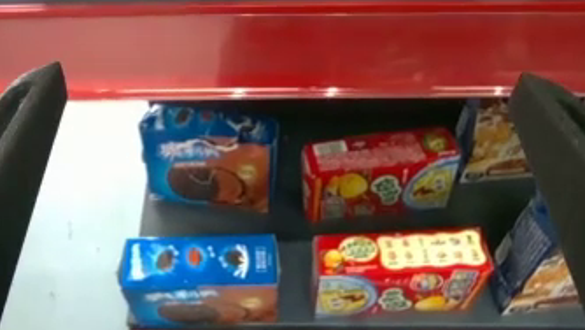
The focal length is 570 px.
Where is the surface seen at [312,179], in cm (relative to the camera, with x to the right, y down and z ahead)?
(1.8, 1.4, 56.5)

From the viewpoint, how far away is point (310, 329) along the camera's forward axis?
0.542 meters

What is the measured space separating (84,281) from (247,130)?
2.241 ft

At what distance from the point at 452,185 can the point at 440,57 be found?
1.263 feet

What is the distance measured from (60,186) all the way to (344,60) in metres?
1.091

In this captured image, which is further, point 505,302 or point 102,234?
point 102,234

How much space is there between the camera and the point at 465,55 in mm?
236

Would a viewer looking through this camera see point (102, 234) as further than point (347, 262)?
Yes

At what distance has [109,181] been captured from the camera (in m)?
1.207

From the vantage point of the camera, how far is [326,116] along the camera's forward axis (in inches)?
24.42

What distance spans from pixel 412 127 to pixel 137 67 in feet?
1.399

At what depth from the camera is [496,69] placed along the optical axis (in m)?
0.241

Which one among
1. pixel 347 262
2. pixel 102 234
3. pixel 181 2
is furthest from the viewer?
pixel 102 234

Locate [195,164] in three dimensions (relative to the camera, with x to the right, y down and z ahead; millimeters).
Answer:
(-100, -1, 579)

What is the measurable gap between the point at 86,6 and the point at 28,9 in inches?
0.91

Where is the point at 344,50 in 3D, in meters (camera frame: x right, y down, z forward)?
(0.020, -0.047, 0.232)

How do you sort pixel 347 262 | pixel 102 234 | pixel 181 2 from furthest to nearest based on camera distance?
1. pixel 102 234
2. pixel 347 262
3. pixel 181 2

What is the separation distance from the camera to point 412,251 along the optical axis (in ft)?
1.684

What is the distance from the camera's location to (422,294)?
534 millimetres

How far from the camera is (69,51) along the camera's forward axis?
0.744 ft

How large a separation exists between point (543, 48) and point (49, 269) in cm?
105.9

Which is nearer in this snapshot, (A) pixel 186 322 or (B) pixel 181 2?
(B) pixel 181 2

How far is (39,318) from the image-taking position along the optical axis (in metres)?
1.039
